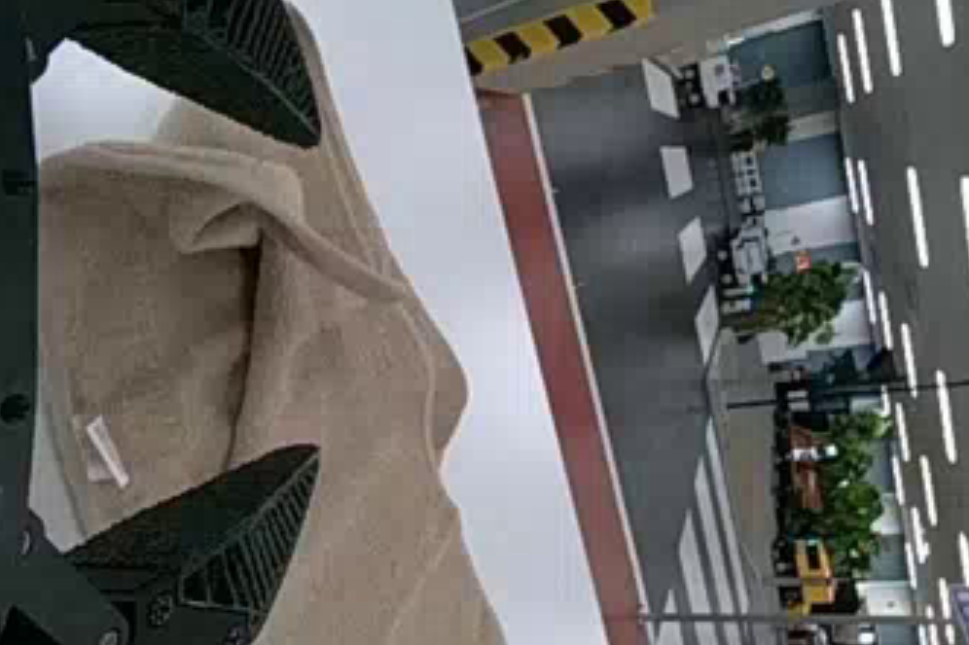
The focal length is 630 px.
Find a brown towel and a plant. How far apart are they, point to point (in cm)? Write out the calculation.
Brown towel: at (240, 337), depth ≈ 32.4 cm
Plant: at (801, 302), depth ≈ 840.1 cm
Gap in the image plane ≈ 329.1 cm
Depth gap = 840.1 - 32.4 = 807.7 cm
Total distance = √(gap in the image plane² + depth gap²) = √(329.1² + 807.7²) = 872.2 cm
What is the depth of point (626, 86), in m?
5.556
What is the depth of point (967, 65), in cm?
518.8
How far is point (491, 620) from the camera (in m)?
0.508
